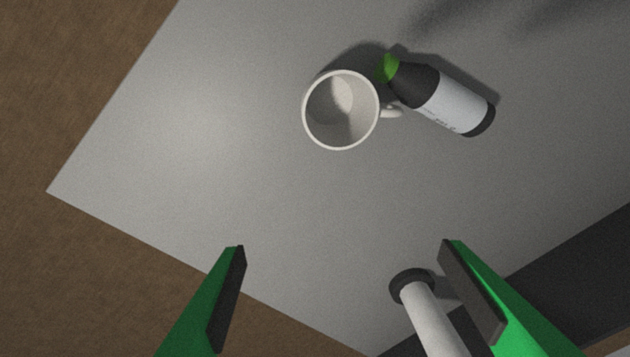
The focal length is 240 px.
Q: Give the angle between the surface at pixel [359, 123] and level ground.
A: 86°
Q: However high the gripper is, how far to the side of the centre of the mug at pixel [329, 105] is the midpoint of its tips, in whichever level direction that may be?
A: 4.0 centimetres
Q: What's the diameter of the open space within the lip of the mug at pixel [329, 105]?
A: 7.3 centimetres
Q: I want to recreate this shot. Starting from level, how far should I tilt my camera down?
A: 62°
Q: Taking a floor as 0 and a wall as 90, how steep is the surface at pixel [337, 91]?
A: 0°
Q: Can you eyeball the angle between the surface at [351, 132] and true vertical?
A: 4°
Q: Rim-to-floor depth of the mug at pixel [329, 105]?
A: 7.0 centimetres
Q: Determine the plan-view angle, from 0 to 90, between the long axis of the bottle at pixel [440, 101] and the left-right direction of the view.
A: 25°
